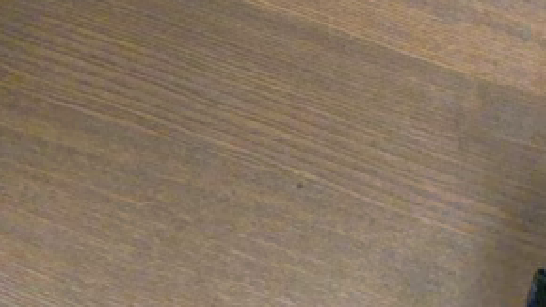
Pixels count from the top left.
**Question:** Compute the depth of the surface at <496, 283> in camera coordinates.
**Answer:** 41 cm

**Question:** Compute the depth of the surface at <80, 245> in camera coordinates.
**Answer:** 38 cm

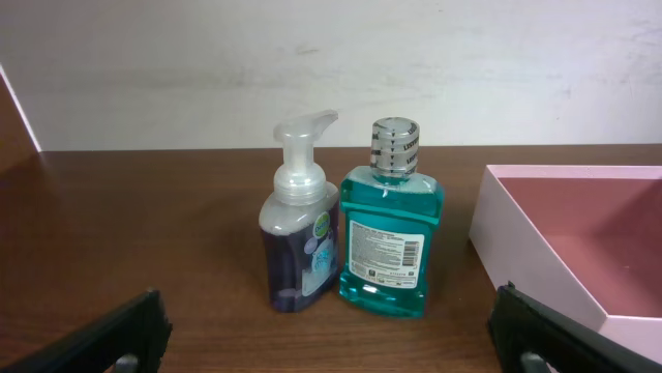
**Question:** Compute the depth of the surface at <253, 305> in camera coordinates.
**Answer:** 31 cm

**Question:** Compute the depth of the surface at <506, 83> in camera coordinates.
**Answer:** 58 cm

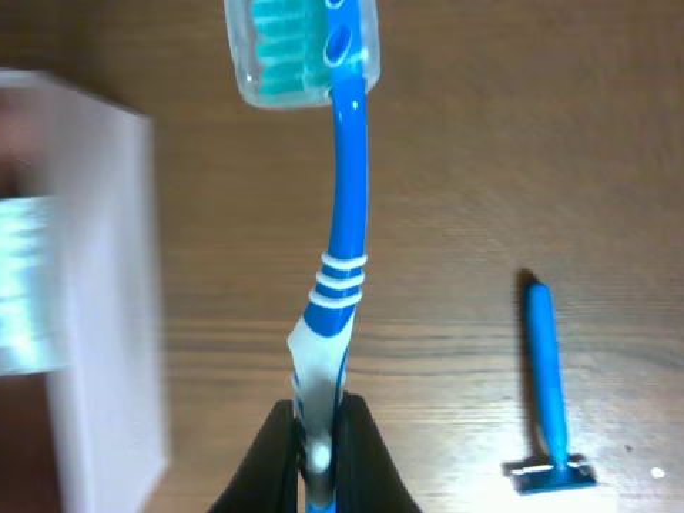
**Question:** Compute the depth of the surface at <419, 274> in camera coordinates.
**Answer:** 25 cm

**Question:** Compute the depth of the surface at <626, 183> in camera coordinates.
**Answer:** 25 cm

